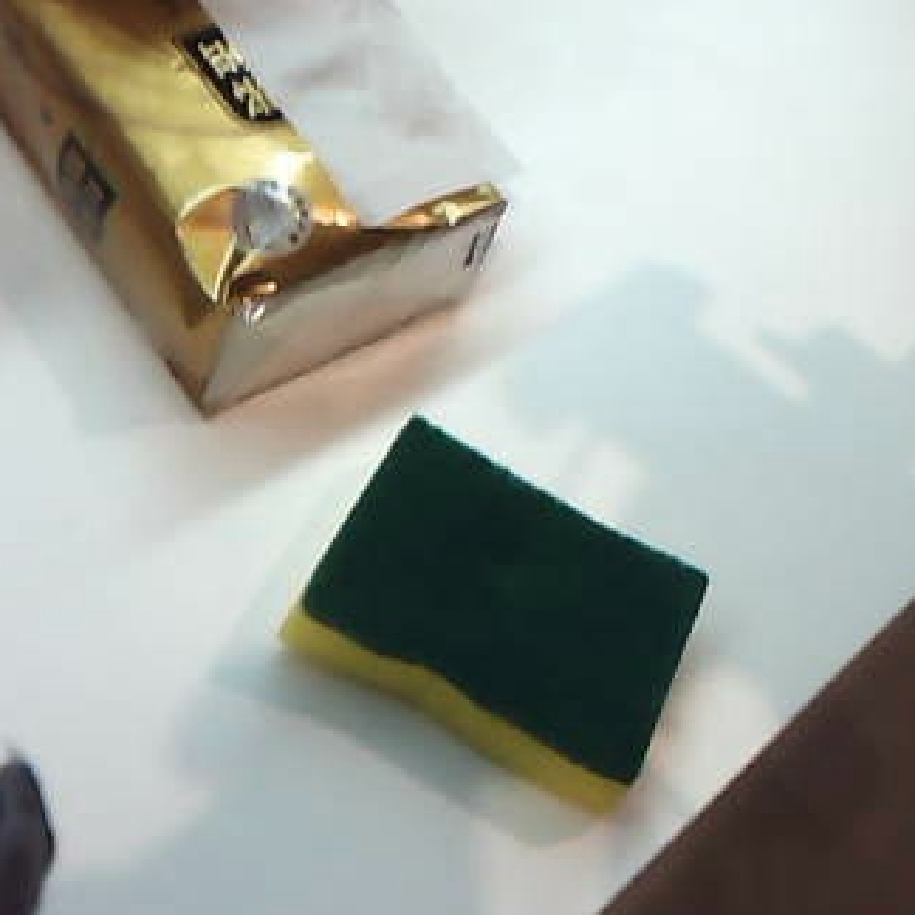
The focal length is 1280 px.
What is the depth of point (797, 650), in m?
0.414
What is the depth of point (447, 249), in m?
0.402
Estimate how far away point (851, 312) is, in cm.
51.2
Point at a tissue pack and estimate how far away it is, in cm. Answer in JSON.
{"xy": [216, 221], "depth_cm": 35.3}
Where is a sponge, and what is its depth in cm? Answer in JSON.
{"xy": [467, 591], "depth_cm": 35.2}
